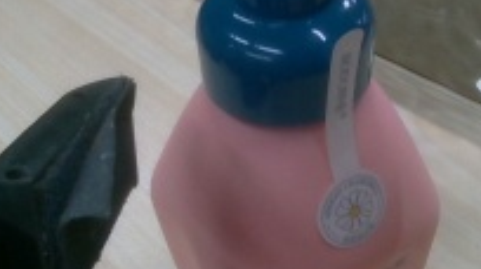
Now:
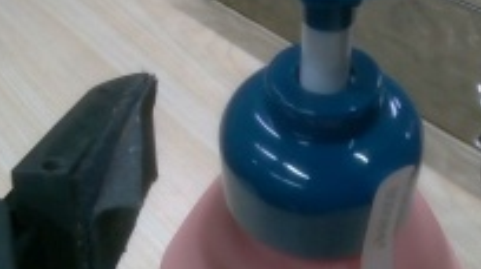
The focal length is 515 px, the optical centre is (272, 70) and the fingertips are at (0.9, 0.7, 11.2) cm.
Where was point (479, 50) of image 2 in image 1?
out of view
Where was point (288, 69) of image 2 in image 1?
out of view
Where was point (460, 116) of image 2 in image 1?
[428, 57]
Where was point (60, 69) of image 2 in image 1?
[43, 40]
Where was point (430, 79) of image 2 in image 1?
[398, 24]
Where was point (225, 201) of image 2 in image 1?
[205, 97]
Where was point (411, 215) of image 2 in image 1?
[369, 91]
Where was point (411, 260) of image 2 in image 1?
[372, 137]
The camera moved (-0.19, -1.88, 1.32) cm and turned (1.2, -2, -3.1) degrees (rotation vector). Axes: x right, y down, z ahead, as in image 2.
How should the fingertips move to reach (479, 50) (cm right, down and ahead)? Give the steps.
Same point in image 1: out of view, so can't triangulate
Depth by eye ≈ 21.7 cm
Right of the camera = (x - centre x) · depth / focal length = (479 - 272) · 21.7 / 515 = 8.7 cm
Down from the camera = (y - centre y) · depth / focal length = (50 - 70) · 21.7 / 515 = -0.8 cm
From the fingertips = (right, down, depth) - fingertips = (8.7, -0.8, 21.7) - (0.9, 0.7, 11.2) = (7.8, -1.5, 10.5) cm
Is that point where the fingertips would close? no
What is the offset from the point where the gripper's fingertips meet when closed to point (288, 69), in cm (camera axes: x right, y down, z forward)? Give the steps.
Same point in image 1: out of view, so can't triangulate
Depth by eye ≈ 8.8 cm
Right of the camera = (x - centre x) · depth / focal length = (288 - 272) · 8.8 / 515 = 0.3 cm
Down from the camera = (y - centre y) · depth / focal length = (69 - 70) · 8.8 / 515 = 0.0 cm
From the fingertips = (right, down, depth) - fingertips = (0.3, 0.0, 8.8) - (0.9, 0.7, 11.2) = (-0.6, -0.7, -2.4) cm
Is that point where the fingertips would close? maybe
